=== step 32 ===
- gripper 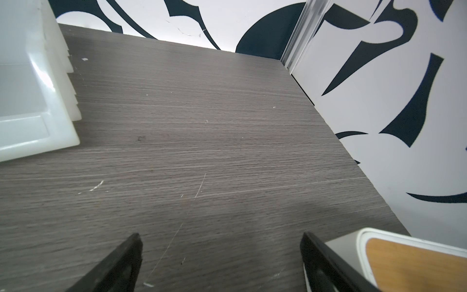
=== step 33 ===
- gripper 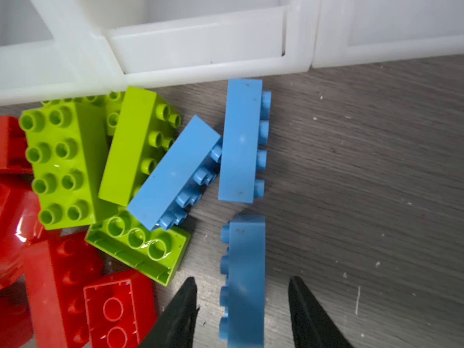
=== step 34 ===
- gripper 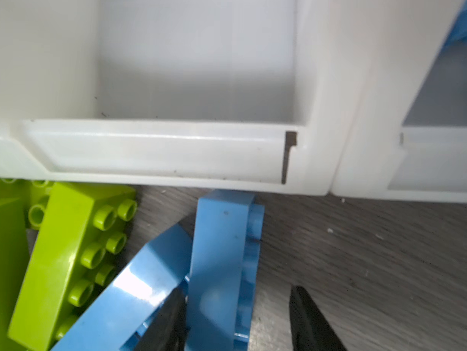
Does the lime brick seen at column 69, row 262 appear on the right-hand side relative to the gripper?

no

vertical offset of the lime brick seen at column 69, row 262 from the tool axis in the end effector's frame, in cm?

up by 0.6cm

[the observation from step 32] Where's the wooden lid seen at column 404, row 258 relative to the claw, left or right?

right

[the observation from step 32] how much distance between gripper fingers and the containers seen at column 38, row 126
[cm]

15.9cm

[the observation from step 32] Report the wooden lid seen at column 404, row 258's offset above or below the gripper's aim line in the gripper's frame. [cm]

down by 2.2cm

